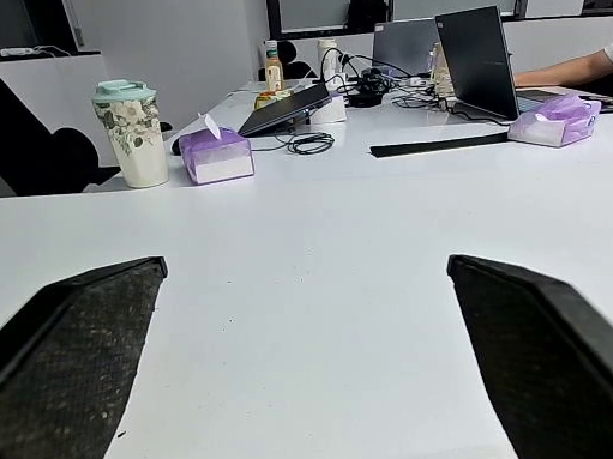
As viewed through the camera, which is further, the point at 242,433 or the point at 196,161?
the point at 196,161

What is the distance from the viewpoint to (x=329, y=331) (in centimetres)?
27.6

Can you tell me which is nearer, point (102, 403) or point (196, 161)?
point (102, 403)

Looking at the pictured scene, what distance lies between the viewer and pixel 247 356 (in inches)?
10.01

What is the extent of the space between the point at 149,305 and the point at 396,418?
0.18 m

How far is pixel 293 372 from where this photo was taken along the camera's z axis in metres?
0.24

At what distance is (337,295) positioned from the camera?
0.32 meters

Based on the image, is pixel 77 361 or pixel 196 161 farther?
pixel 196 161

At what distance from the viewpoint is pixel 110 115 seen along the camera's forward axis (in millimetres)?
505

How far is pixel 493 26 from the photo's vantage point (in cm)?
67.7

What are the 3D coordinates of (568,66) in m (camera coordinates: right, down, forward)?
(0.699, -0.436, 1.011)

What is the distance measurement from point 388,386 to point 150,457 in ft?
0.47

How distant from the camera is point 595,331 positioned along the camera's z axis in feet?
0.19

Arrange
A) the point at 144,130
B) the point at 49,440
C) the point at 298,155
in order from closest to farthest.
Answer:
the point at 49,440
the point at 144,130
the point at 298,155

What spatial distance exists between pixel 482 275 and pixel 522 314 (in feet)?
0.05

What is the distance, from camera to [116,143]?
52.5 centimetres

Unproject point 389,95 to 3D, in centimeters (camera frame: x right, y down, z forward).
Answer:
(26.5, -43.0, 119.1)

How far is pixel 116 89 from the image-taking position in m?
0.51

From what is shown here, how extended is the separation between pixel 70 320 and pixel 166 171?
0.58 metres

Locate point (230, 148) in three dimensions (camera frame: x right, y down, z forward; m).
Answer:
(-0.117, -0.126, 0.560)

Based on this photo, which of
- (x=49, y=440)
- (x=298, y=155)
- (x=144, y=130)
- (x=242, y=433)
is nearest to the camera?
(x=49, y=440)

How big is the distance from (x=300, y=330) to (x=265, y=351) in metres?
0.03

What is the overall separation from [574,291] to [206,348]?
243mm
